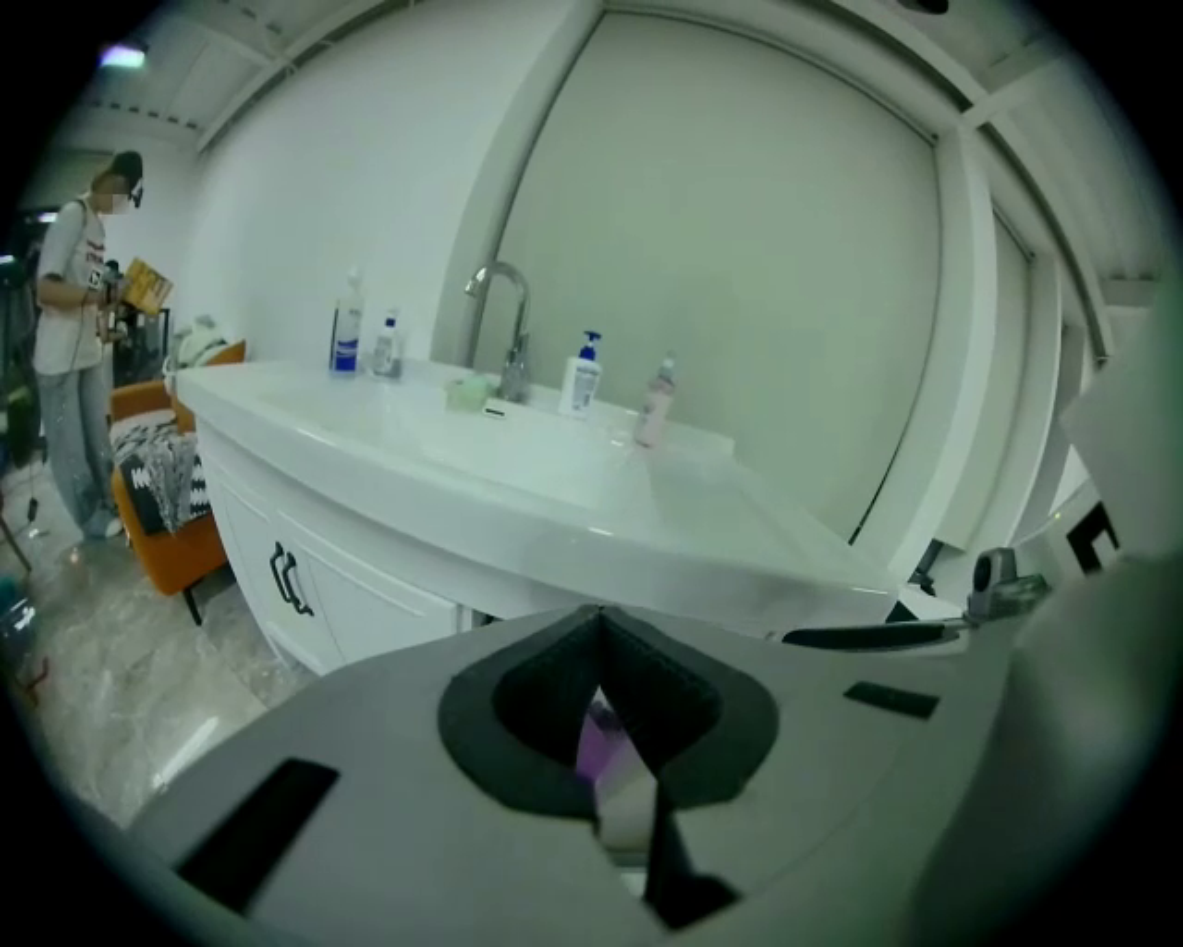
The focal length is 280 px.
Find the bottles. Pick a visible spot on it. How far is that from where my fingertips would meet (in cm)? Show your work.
Where the fingertips would meet: at (614, 598), depth ≈ 11.0 cm
Bottles: at (586, 372), depth ≈ 50.4 cm
Forward = object depth - fingertip depth = 50.4 - 11.0 = 39.4 cm
Right of the fingertips ≈ -2.4 cm
Down from the fingertips ≈ -23.7 cm
Distance = sqrt(forward^2 + right^2 + down^2) = sqrt(39.4^2 + (-2.4)^2 + (-23.7)^2) = 46.0 cm
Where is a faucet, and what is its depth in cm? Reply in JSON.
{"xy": [514, 370], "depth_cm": 52.4}
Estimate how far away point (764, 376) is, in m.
0.72
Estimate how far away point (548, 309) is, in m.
0.71
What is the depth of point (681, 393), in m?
0.76
